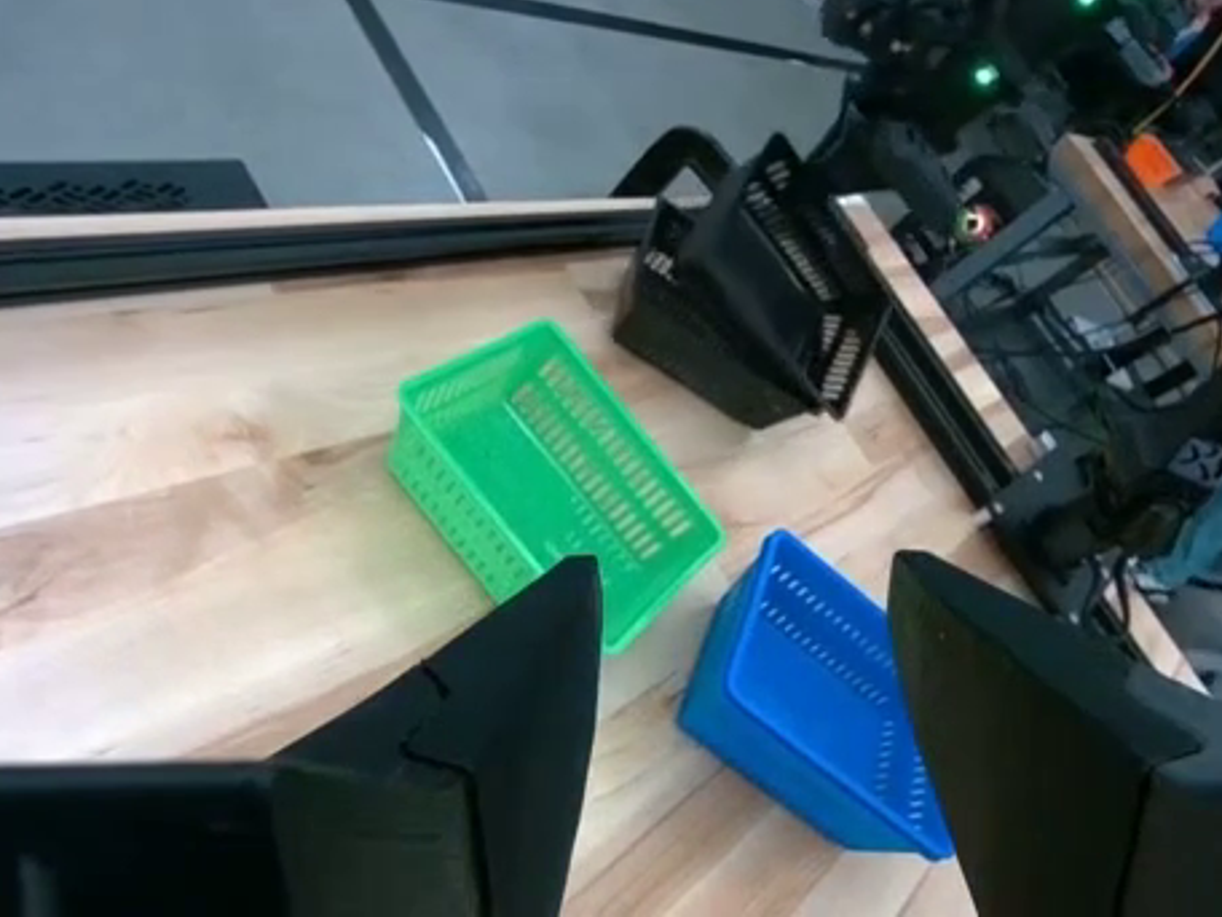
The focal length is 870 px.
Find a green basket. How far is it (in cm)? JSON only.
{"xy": [550, 475], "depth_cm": 48.2}
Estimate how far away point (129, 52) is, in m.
1.504
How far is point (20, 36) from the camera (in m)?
1.382
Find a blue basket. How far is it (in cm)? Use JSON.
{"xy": [832, 690], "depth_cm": 51.6}
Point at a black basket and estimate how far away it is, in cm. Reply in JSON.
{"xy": [754, 290], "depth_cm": 61.2}
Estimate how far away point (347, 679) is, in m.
0.361
